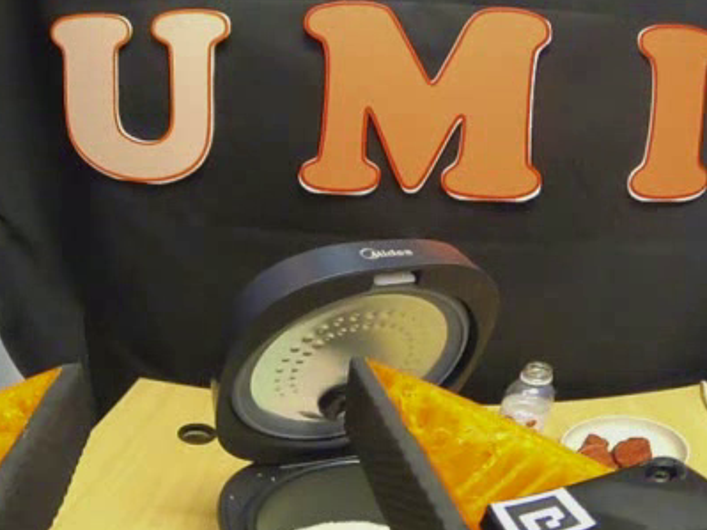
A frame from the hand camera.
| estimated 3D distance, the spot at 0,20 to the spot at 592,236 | 110.5cm |
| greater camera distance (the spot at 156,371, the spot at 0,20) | the spot at 156,371 |
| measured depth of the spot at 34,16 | 77.8cm |
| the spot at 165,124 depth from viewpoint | 83.0cm |
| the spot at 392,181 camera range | 83.5cm |
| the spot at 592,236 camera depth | 85.5cm |
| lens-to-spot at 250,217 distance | 88.0cm |
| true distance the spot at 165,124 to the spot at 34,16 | 34.6cm |
